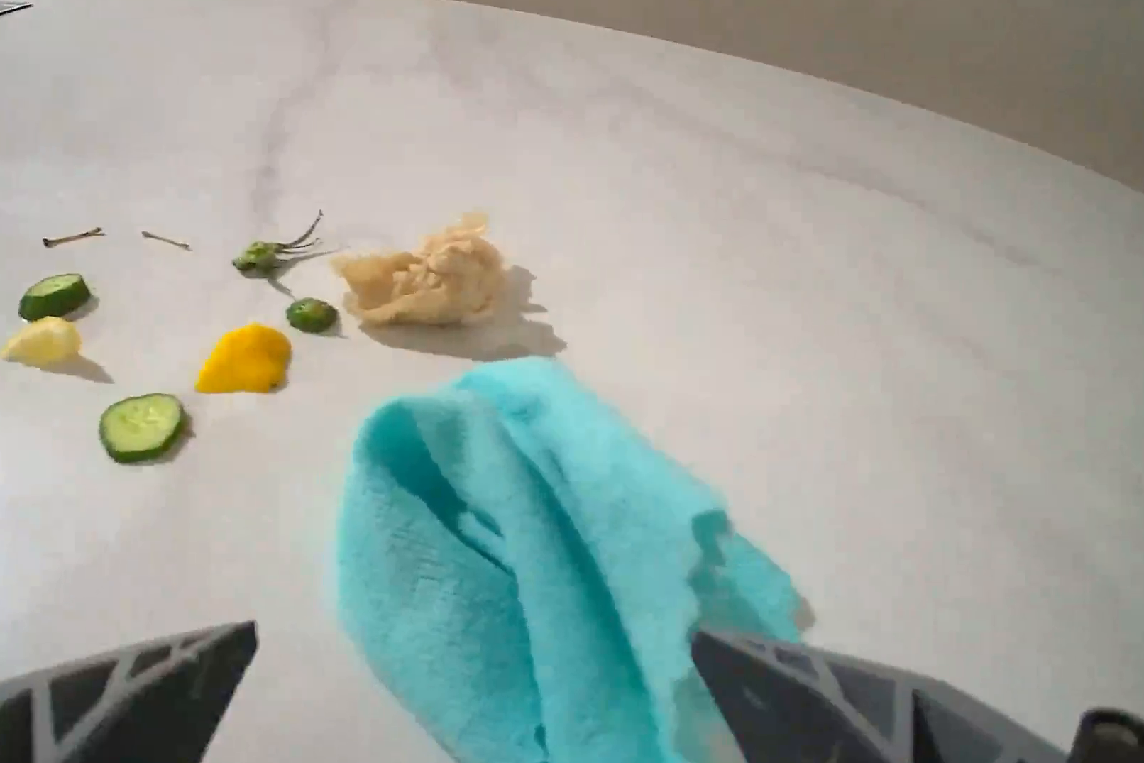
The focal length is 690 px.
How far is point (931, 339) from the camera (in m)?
0.315
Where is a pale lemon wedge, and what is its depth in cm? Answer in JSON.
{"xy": [44, 343], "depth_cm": 24.3}
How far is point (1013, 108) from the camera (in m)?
0.764
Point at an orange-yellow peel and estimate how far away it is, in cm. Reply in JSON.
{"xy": [244, 360], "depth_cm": 24.7}
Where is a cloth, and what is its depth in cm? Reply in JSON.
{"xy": [531, 590], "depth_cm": 15.8}
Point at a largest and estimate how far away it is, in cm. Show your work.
Location: (143, 428)
Endpoints: (99, 436), (189, 421)
Apparent span = √((189 - 99)² + (436 - 421)²) = 91 px
Real span ≈ 2.9 cm
Depth = focal length · real span / apparent span = 690 · 2.9 / 91 = 22.0 cm
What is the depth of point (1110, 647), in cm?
18.9
